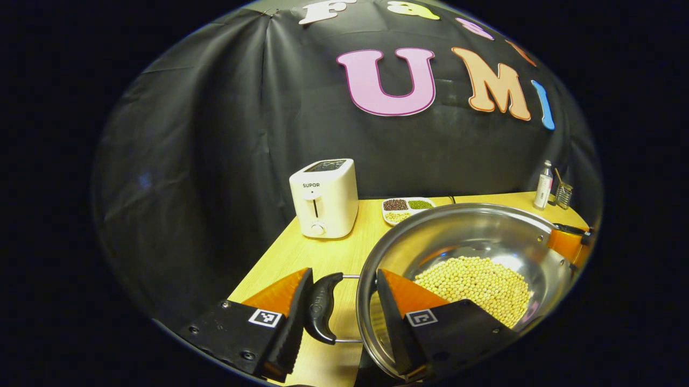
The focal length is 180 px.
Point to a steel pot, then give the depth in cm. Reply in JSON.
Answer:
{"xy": [474, 236], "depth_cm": 19.4}

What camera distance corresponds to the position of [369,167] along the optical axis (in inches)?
21.64

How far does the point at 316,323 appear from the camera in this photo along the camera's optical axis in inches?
3.14

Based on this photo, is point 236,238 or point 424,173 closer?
point 236,238

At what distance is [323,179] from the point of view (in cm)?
31.0

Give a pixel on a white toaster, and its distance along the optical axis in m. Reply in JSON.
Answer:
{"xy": [323, 195], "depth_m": 0.320}

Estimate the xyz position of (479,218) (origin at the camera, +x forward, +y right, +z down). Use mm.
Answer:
(191, 195, 36)

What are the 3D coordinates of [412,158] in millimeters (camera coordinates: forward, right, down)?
(507, 218, -137)

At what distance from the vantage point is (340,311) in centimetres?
19.0

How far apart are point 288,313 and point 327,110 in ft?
1.882

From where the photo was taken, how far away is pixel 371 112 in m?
0.471

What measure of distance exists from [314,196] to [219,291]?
0.452m

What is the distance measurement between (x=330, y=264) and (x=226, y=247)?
1.125ft

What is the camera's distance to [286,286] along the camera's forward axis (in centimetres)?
10.5

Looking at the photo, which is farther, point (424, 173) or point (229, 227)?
point (424, 173)

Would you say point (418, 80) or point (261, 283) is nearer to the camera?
point (261, 283)

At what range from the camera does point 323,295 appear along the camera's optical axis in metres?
0.105

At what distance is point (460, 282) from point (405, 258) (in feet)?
0.285

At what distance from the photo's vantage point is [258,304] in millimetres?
74
